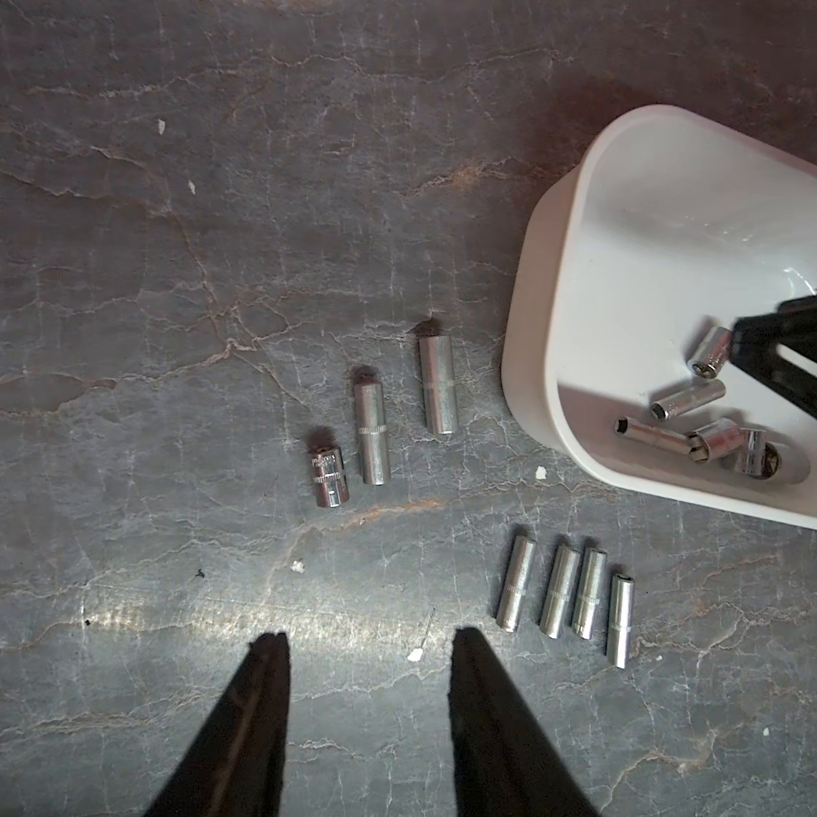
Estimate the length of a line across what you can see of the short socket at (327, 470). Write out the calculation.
True span ~ 2.8 cm
Endpoints: (323, 448), (334, 507)
Apparent span = sqrt((334 - 323)**2 + (507 - 448)**2) = 60 px
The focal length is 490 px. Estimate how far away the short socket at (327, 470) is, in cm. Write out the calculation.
Distance = focal length * true span / apparent span = 490 * 2.8 / 60 = 22.9 cm
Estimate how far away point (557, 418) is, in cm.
20.9
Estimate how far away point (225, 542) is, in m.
0.241
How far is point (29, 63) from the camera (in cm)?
22.1
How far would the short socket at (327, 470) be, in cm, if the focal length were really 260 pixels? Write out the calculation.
Distance = focal length * true span / apparent span = 260 * 2.8 / 60 = 12.1 cm
